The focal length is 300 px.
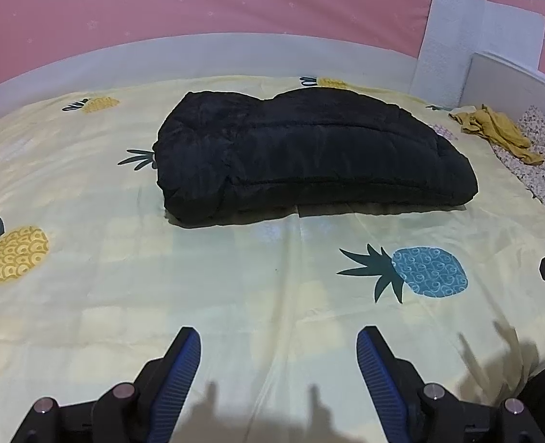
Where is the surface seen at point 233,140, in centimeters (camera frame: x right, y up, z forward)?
(-4.6, 9.6, 33.9)

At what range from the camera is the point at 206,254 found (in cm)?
31.2

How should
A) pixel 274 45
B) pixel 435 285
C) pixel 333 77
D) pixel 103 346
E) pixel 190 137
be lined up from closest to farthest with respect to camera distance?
pixel 103 346, pixel 435 285, pixel 190 137, pixel 274 45, pixel 333 77

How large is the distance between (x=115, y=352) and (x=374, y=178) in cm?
34.6

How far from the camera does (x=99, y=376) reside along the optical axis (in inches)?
7.27

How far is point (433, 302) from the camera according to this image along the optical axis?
0.926ft

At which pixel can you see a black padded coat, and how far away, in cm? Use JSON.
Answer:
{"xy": [310, 159], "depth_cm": 34.2}

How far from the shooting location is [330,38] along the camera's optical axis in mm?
874

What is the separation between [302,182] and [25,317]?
1.118 ft

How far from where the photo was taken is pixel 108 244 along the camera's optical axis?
1.011 feet

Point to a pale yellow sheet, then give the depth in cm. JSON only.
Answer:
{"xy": [98, 289], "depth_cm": 25.5}

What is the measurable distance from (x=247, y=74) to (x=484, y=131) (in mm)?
870

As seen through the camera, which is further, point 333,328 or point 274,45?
point 274,45

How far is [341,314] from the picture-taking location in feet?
0.863

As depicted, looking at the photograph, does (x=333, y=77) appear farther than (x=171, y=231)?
Yes

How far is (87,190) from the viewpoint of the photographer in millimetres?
393

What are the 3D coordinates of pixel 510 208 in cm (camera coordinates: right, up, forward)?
(52.6, 4.5, 50.3)

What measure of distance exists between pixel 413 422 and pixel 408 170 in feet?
1.227

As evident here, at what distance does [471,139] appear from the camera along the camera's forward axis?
843 mm
